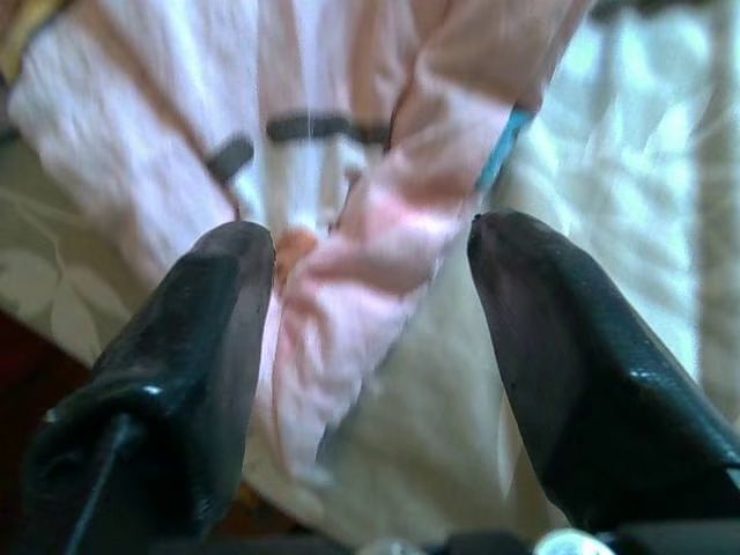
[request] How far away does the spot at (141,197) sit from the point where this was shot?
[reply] 15.1 centimetres
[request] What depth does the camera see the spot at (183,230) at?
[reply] 15.2 centimetres
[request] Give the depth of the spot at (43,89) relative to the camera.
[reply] 15.4 centimetres
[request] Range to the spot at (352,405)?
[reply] 16.3 centimetres
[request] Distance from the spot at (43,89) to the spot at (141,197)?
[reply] 5.0 centimetres
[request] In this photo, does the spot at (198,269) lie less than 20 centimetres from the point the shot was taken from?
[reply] yep
